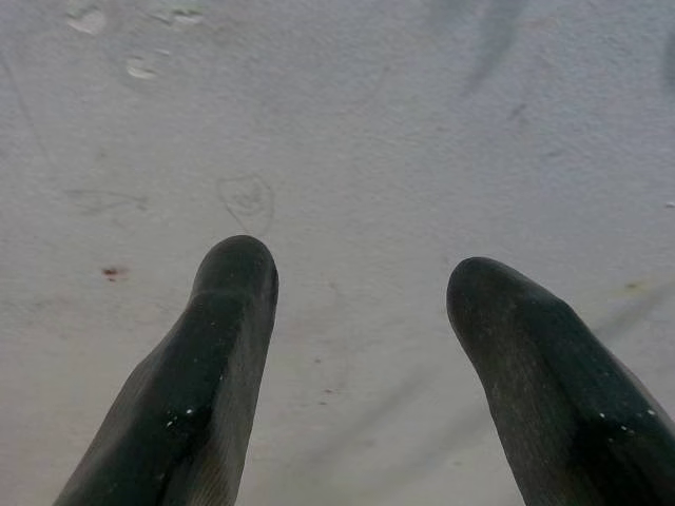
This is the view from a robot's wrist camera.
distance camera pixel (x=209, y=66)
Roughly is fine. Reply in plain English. Depth: 21 cm.
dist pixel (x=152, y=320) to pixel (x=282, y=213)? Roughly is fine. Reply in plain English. roughly 15 cm
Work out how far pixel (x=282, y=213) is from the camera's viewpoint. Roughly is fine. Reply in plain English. Around 26 cm.
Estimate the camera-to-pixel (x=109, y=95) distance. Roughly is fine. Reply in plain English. 22 cm.
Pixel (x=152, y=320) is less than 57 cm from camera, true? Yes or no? Yes
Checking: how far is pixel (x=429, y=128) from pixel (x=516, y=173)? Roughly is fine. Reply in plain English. roughly 6 cm
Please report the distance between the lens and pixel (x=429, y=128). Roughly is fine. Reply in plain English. It's about 23 cm away.
